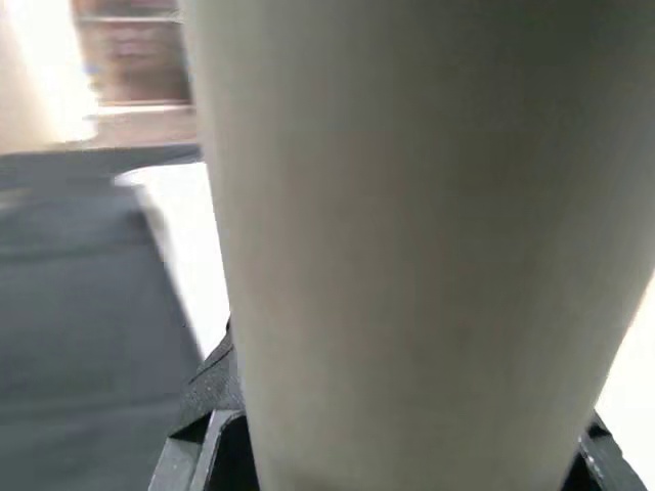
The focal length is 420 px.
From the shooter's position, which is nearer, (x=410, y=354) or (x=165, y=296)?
(x=410, y=354)

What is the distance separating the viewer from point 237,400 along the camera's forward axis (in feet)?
0.213

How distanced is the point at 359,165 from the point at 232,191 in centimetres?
1.6

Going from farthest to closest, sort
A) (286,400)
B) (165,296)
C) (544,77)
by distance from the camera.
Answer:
(165,296), (286,400), (544,77)

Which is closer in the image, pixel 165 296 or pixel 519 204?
pixel 519 204

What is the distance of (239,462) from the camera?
64 millimetres

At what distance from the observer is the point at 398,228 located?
4.2cm

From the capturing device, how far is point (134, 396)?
246 millimetres

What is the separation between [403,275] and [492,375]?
1.7 centimetres

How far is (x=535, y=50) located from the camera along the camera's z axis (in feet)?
0.114

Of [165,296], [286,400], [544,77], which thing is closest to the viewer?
[544,77]

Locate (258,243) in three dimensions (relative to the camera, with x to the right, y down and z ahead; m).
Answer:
(-0.008, 0.000, 0.049)

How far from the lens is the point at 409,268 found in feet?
0.143

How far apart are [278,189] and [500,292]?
2.6 centimetres

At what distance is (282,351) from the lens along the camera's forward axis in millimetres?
54

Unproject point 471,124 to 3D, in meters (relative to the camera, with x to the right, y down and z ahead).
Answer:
(0.013, -0.011, 0.037)

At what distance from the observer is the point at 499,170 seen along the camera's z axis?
0.126ft

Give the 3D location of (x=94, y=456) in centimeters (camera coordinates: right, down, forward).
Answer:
(-12.0, 11.1, 21.3)

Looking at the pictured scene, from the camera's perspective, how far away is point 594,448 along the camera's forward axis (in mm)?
63

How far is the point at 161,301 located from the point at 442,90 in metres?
0.326

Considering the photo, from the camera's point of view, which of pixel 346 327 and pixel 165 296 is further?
pixel 165 296

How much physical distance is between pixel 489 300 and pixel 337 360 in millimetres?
19
